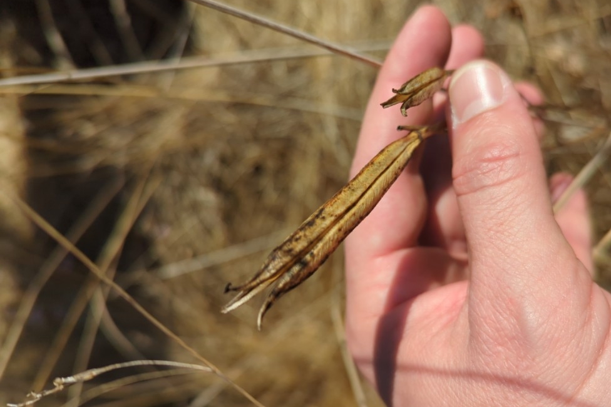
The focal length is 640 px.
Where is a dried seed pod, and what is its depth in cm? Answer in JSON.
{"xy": [330, 224], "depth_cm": 15.5}
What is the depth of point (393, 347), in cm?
23.2
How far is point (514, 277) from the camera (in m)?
0.189
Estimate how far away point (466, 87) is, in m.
0.219
